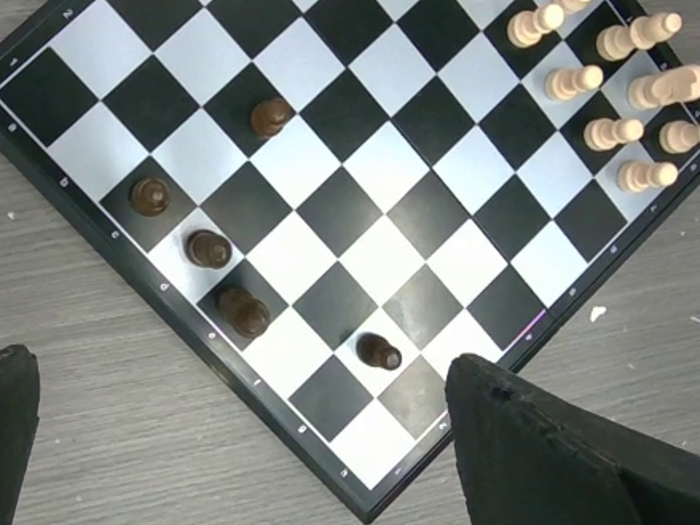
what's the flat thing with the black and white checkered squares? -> It's a chessboard.
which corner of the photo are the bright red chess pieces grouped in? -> The pieces grouped in a corner are light cream, not red, and they're at the top right.
How far does the camera sit from point (338, 157), in metres? Return JSON. -> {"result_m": 0.327}
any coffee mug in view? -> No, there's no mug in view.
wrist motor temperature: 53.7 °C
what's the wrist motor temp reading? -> 53.7 °C
If I'm looking through this camera, how far away is the board at (326, 131), in metres? Return JSON. -> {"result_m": 0.324}
